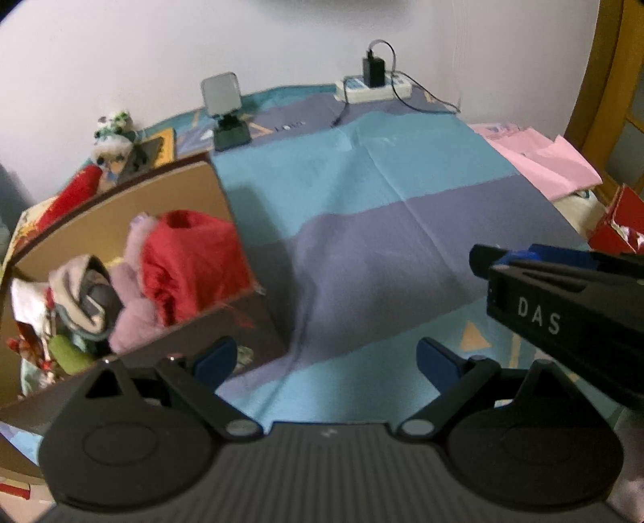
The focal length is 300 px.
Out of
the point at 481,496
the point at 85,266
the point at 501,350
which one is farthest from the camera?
the point at 501,350

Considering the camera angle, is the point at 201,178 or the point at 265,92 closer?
the point at 201,178

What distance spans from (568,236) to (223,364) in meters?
0.448

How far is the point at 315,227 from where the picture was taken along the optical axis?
0.332m

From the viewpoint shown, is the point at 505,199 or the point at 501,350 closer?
the point at 501,350

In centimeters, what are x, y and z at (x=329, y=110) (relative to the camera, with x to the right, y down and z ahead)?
(0.0, -31.4, 54.4)

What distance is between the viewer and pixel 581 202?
536 millimetres

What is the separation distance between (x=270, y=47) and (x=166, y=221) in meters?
0.484

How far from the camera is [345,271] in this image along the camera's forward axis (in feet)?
1.011

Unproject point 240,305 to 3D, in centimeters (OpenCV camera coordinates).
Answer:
(-5.4, 2.3, 17.4)

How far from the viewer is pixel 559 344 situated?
0.065 m

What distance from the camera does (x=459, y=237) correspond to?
332mm

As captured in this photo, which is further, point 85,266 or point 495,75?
point 495,75

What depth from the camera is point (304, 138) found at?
47.1 cm

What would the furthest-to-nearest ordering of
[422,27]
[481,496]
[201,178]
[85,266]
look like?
[422,27] > [201,178] > [85,266] > [481,496]

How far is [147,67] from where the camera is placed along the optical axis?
0.413 m

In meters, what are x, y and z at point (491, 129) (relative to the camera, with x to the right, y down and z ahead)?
(0.449, -0.381, 0.678)

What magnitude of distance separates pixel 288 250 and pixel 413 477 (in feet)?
0.987

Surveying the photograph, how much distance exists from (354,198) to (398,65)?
1.568 feet

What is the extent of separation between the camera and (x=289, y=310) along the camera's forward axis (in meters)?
0.281

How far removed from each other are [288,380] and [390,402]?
0.088 meters

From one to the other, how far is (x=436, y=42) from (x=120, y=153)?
77.0 centimetres

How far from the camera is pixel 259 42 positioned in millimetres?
468
